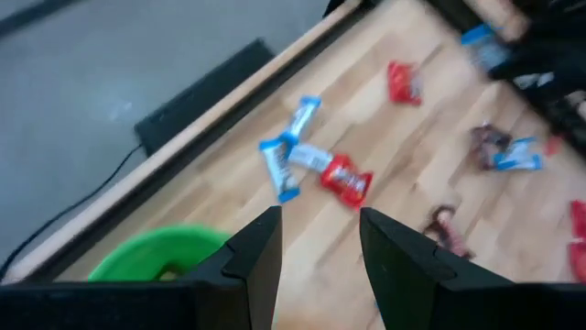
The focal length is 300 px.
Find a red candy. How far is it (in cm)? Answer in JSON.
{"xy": [342, 180], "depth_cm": 45.4}
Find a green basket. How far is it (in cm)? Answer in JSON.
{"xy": [159, 255], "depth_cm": 32.2}
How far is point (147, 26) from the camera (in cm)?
134.2
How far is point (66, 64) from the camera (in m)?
1.221
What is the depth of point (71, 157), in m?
1.138
